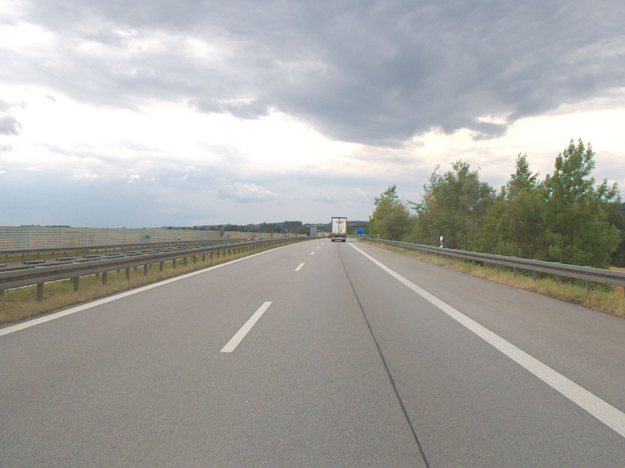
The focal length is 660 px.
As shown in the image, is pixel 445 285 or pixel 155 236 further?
pixel 155 236

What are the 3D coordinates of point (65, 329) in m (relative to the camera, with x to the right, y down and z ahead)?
(-3.75, 1.40, 10.32)

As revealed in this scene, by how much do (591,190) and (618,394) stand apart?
97.0 feet

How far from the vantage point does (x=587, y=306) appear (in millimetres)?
13647

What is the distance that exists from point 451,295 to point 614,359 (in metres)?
7.98

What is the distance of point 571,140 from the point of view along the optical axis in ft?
109

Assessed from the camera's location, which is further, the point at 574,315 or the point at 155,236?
the point at 155,236

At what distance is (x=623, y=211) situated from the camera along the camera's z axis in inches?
1183

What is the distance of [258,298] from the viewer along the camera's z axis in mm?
14989

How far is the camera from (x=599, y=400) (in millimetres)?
5974

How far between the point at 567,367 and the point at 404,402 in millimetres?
2652

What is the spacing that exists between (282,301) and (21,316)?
5.18 m

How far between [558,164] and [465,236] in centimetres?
1107

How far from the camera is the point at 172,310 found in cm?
1275

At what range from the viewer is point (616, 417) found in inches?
216

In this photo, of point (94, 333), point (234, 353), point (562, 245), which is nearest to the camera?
point (234, 353)

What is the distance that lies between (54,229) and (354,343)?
47575 millimetres

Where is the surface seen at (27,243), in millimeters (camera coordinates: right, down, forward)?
(-20056, 652, 47824)

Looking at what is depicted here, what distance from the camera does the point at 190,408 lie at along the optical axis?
5.79m

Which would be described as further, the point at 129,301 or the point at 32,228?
the point at 32,228

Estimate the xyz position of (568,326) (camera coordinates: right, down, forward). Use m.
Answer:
(4.18, 1.44, 10.69)

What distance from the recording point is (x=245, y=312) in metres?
12.4

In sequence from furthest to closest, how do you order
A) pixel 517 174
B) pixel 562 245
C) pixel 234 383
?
pixel 517 174
pixel 562 245
pixel 234 383
